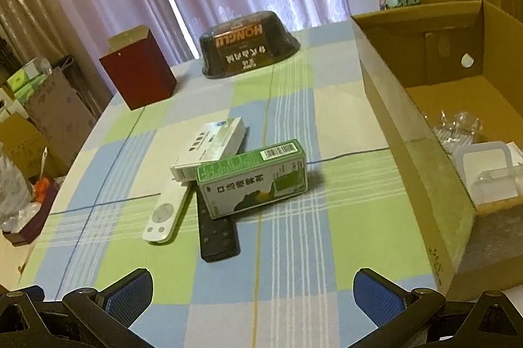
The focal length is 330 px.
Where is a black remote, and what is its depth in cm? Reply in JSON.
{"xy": [217, 234], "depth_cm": 34.8}
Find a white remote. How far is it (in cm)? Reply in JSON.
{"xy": [166, 213], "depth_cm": 39.6}
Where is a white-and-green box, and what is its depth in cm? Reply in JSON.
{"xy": [212, 148], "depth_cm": 41.1}
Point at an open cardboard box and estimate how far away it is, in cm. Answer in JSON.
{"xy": [416, 154], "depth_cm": 23.7}
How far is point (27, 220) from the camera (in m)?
0.958
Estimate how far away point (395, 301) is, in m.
0.094
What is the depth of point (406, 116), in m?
0.237
